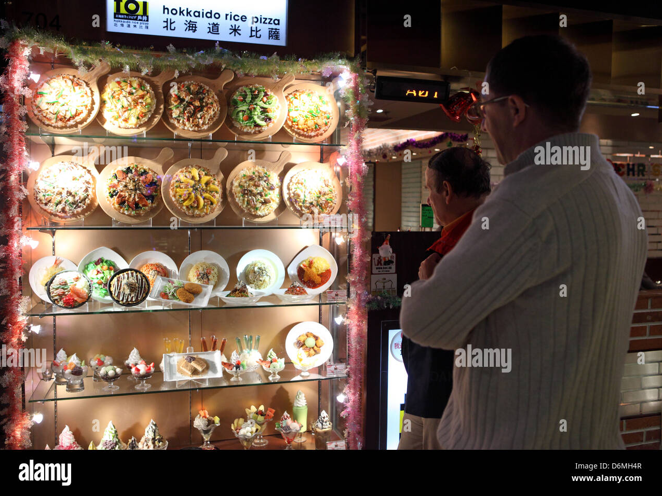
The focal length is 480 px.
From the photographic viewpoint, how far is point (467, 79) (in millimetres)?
3533

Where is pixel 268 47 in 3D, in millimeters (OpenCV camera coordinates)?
(-346, -1103, 2660)

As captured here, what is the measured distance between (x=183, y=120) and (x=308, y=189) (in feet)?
2.56

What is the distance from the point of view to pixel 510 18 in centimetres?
372

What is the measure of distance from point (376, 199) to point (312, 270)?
7.01m

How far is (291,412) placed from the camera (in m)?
3.01

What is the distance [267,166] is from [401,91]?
3.85 ft

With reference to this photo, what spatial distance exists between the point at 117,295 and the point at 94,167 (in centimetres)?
69

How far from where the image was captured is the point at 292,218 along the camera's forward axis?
2.93 meters

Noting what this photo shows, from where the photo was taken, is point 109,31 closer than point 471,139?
Yes

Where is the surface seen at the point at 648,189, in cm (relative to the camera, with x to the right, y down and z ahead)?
(434, -80, 661)

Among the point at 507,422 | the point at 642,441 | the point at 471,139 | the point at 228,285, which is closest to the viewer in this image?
the point at 507,422

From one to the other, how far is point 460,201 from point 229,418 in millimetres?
1963

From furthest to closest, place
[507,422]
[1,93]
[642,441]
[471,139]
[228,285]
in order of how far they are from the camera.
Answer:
[471,139], [642,441], [228,285], [1,93], [507,422]

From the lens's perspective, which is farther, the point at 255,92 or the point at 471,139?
the point at 471,139

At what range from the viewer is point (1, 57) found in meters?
2.56

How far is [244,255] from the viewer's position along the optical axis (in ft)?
9.46

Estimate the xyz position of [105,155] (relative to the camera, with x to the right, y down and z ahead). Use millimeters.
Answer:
(-1219, -502, 2611)

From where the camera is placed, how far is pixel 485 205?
1020 mm

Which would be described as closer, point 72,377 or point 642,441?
point 72,377

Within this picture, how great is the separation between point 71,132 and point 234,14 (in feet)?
3.45

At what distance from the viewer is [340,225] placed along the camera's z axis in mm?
2842

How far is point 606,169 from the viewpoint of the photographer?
1.03m
